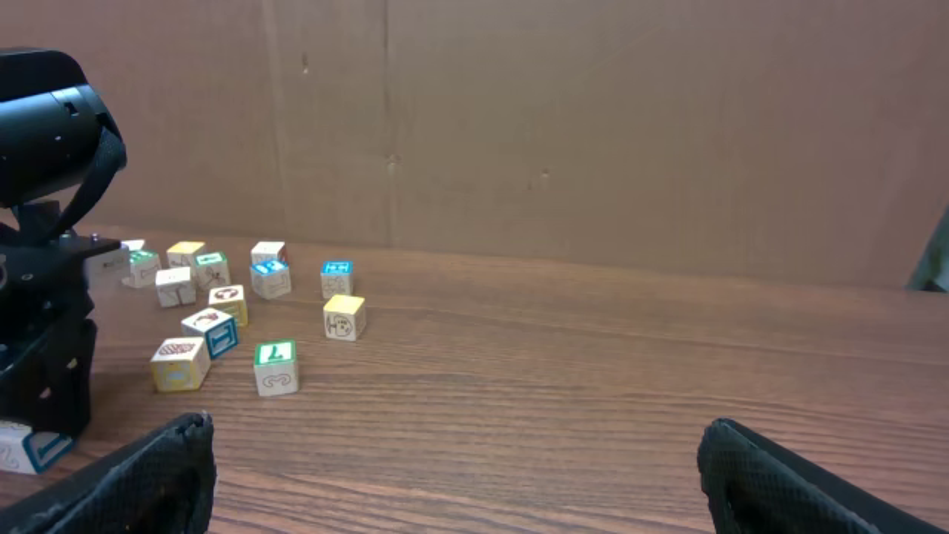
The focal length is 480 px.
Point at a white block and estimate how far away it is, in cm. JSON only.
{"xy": [275, 358], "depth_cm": 37.0}
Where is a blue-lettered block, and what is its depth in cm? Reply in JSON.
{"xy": [212, 325], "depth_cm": 40.8}
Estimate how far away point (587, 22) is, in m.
0.512
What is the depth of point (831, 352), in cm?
46.6
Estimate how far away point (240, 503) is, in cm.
29.1
